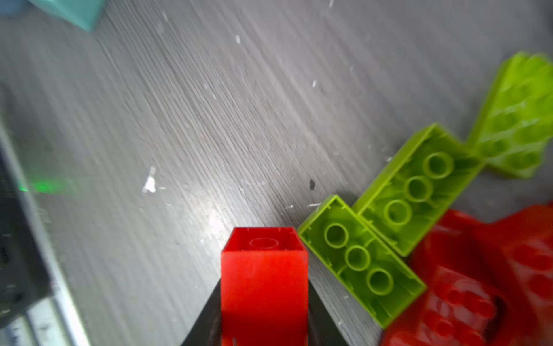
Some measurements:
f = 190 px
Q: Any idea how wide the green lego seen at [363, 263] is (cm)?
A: About 3.2 cm
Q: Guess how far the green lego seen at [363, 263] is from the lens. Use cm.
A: About 11.1 cm
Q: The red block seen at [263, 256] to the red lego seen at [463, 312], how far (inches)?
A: About 4.6 in
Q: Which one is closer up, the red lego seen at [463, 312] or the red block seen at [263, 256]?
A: The red block
